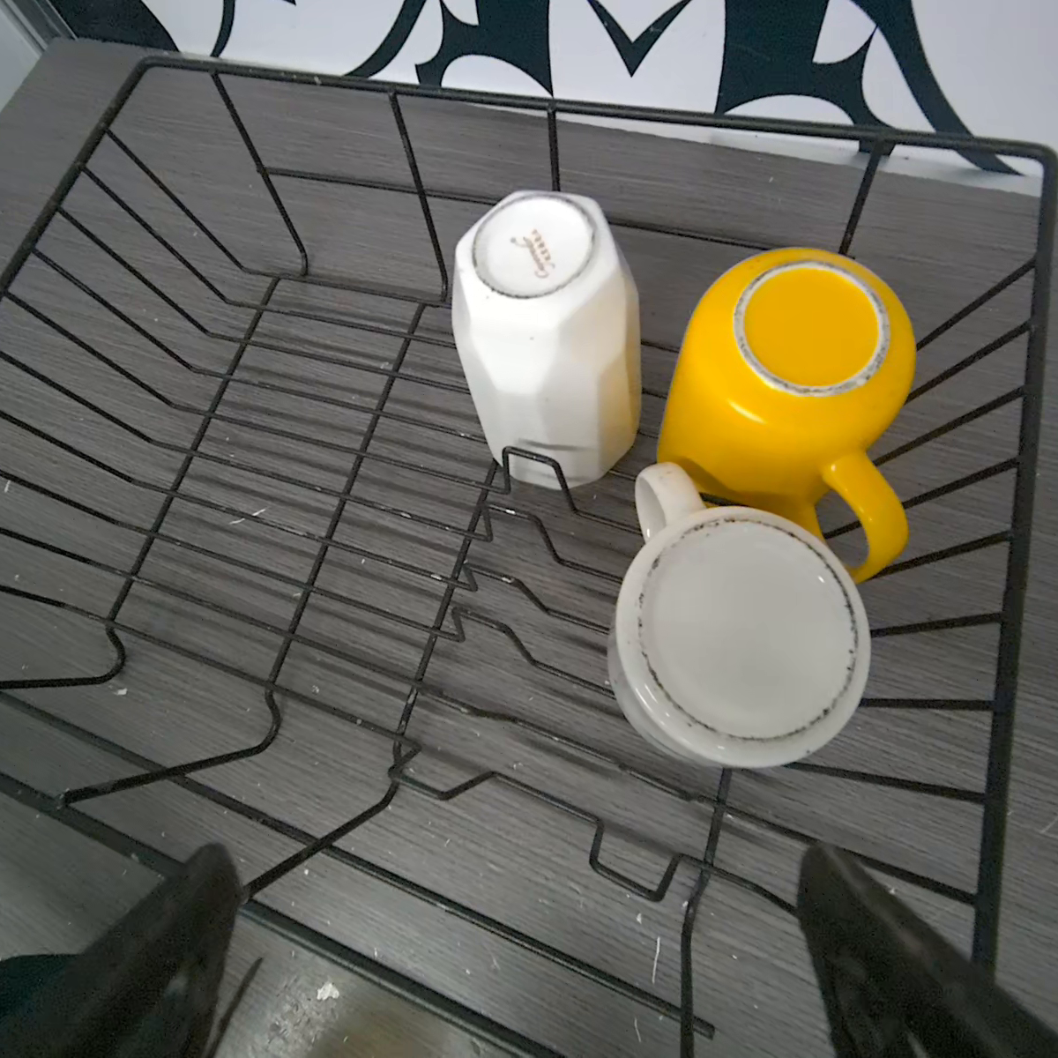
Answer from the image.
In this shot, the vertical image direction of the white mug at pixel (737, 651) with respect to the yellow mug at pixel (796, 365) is down.
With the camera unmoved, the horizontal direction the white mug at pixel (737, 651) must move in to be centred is left.
